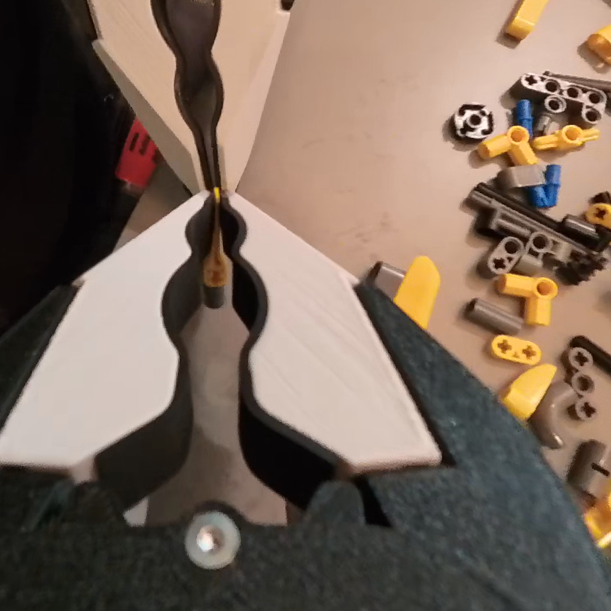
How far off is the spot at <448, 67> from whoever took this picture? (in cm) Looks like 19.5 centimeters.
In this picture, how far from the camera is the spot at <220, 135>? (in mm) I'd say 144 millimeters.
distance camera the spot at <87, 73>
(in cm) The depth is 25.0 centimeters.
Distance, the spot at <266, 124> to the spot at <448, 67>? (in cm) About 7.9 centimeters, straight-line.
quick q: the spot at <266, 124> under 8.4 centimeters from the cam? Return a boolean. false
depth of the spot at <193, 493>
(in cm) 15.8 centimeters.
